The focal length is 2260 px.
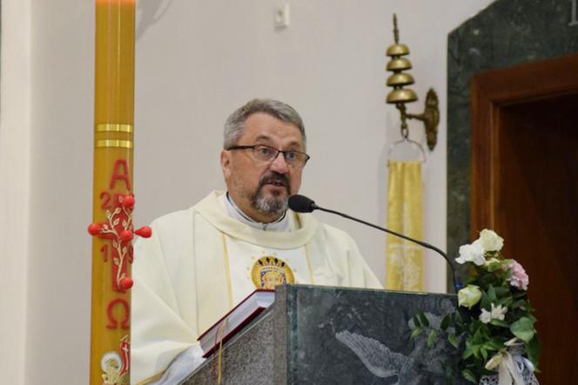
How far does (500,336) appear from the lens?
6.38 m

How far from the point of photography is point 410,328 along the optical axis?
20.0 feet

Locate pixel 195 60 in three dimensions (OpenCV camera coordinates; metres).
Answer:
(-0.65, -0.91, 15.64)

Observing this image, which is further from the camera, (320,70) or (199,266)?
(320,70)

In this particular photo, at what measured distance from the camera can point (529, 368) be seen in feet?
21.0

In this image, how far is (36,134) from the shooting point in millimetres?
17219

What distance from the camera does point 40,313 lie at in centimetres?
1684

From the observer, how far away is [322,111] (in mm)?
13844

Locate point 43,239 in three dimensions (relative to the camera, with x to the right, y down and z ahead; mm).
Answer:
(-1845, 349, 16937)

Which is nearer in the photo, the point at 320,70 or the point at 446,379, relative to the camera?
the point at 446,379

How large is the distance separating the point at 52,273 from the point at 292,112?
7497mm

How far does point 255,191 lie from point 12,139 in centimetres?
799

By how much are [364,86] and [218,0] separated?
2444mm

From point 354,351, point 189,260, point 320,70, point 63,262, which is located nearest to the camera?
point 354,351

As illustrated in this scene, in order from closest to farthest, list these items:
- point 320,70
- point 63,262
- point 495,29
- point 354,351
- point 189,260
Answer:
1. point 354,351
2. point 189,260
3. point 495,29
4. point 320,70
5. point 63,262

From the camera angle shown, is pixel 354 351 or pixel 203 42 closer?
pixel 354 351

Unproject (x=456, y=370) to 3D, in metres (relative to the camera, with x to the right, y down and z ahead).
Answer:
(0.47, 0.50, 6.31)

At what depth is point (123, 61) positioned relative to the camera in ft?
18.8

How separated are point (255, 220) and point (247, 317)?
3.10 m

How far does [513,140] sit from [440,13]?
3.61 feet

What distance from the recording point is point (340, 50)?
13.7 meters

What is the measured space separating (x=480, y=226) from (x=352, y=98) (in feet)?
6.80

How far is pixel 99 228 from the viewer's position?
559 centimetres
